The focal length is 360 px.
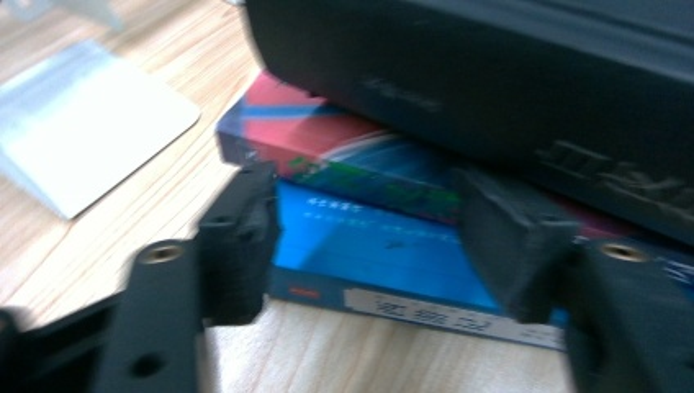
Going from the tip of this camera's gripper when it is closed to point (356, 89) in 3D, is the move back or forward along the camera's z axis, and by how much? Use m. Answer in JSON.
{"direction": "back", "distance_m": 0.026}

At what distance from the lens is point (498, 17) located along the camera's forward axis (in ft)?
0.203

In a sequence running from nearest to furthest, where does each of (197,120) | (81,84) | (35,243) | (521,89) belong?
(521,89) < (35,243) < (197,120) < (81,84)

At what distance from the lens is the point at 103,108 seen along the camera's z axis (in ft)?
0.673

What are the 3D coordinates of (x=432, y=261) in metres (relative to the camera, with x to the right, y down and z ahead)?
(0.028, 0.021, 0.112)

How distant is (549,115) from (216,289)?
0.251 feet

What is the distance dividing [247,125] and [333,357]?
0.087 m

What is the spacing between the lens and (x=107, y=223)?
0.536 feet

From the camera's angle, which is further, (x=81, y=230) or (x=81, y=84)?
(x=81, y=84)

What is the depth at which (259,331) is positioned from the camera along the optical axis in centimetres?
13.3

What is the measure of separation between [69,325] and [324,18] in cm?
7.6

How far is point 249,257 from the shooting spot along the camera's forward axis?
0.253ft

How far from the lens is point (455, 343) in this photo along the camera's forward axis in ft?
0.416

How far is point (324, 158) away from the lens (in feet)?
0.372

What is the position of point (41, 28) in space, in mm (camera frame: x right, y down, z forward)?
(-222, -122, 258)

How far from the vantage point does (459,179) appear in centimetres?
9.2

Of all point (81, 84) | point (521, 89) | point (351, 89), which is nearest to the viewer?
point (521, 89)

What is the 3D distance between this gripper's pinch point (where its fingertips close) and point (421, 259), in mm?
19

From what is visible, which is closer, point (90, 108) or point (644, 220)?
point (644, 220)

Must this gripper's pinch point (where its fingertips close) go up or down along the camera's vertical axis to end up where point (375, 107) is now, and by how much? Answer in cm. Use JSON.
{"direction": "up", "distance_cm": 2.9}

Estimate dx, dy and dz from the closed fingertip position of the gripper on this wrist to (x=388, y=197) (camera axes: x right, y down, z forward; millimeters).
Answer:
(3, -6, 3)

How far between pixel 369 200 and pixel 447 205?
0.085 ft

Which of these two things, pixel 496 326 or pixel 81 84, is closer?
pixel 496 326

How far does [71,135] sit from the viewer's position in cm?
19.5

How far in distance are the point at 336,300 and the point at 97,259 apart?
10.9cm

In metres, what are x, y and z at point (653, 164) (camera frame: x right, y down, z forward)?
(0.057, -0.006, 0.065)
